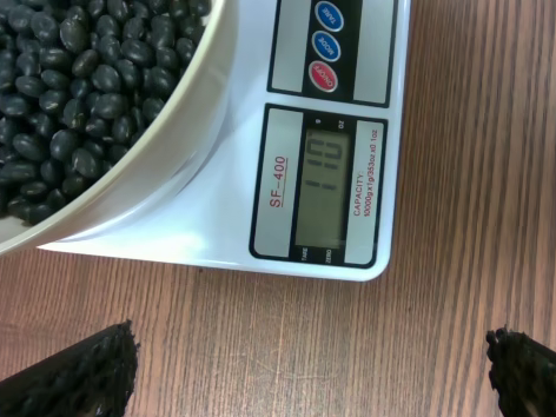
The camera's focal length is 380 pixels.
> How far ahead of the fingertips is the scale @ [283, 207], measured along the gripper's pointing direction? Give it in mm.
78 millimetres
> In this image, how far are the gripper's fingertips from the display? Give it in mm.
83 millimetres
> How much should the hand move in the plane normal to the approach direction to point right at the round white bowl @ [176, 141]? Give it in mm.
left 37 millimetres, up 46 millimetres
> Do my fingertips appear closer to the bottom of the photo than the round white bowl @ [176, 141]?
yes
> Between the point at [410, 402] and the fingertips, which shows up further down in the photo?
the point at [410, 402]
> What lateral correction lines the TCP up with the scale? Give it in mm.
left 17 millimetres
